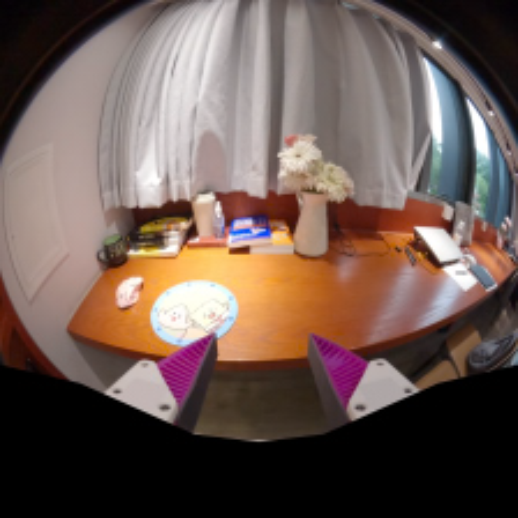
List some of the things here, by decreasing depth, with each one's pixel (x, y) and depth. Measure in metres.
1. blue book: [255, 230], 0.722 m
2. clear plastic bottle: [218, 223], 0.696 m
3. white cup: [202, 204], 0.669 m
4. white vase: [311, 234], 0.646 m
5. dark green mug: [114, 250], 0.573 m
6. white flower: [292, 179], 0.556 m
7. white flower: [331, 179], 0.510 m
8. white flower: [299, 158], 0.494 m
9. round blue placemat: [186, 313], 0.450 m
10. pink cloth scrunchie: [126, 292], 0.450 m

